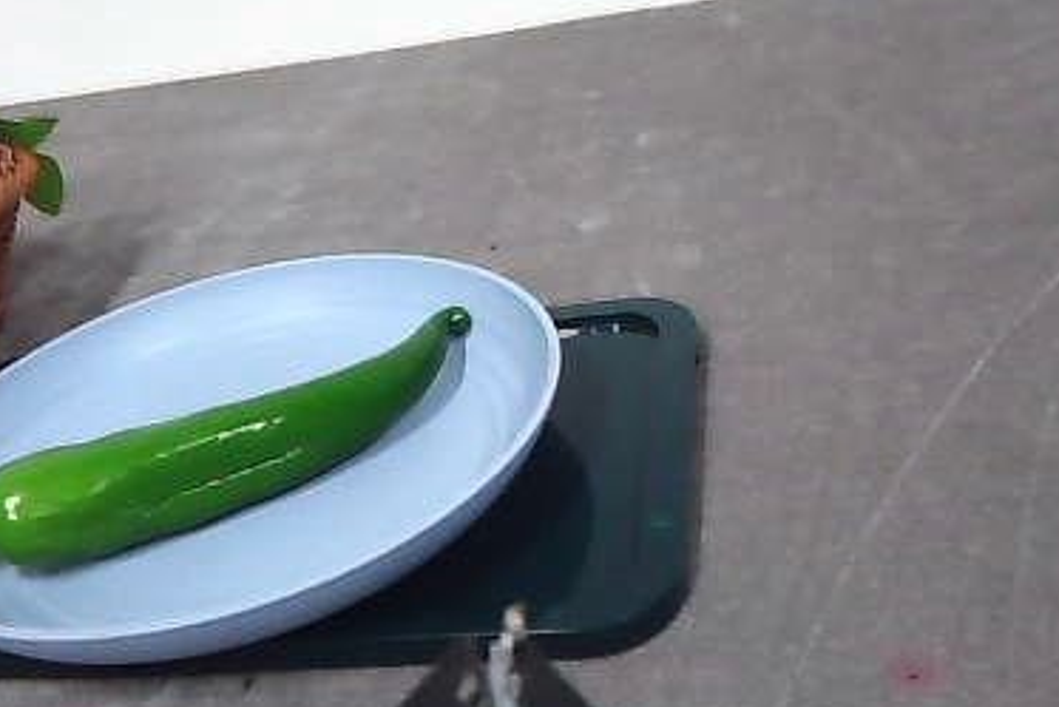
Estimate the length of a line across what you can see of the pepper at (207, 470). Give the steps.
True span ≈ 3.0 cm
Edge pixels: (188, 416), (224, 518)
Apparent span = √((224 − 188)² + (518 − 416)²) = 108 px
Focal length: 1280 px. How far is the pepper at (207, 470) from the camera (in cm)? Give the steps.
Depth = focal length × true span ÷ apparent span = 1280 × 3.0 ÷ 108 = 35.6 cm
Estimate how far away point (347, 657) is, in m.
0.32
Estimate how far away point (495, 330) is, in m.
0.40
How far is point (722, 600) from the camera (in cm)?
30.9
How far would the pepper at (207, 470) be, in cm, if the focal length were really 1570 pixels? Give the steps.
Depth = focal length × true span ÷ apparent span = 1570 × 3.0 ÷ 108 = 43.6 cm
